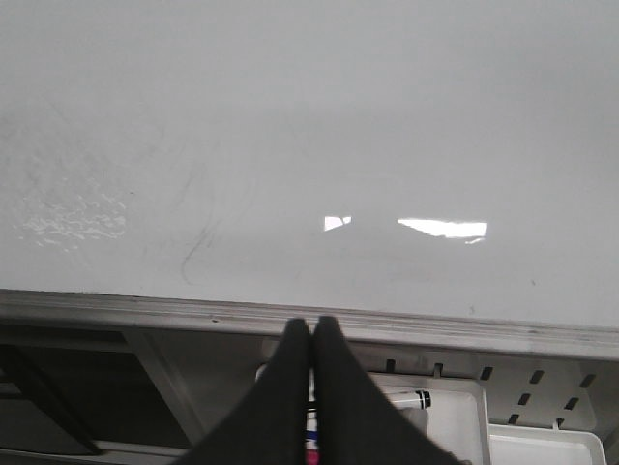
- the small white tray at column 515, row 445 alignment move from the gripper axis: right by 19.3 cm, then down by 28.4 cm
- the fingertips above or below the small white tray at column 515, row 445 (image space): above
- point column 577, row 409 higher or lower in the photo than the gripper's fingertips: lower
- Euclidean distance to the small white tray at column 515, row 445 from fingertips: 42.2 cm
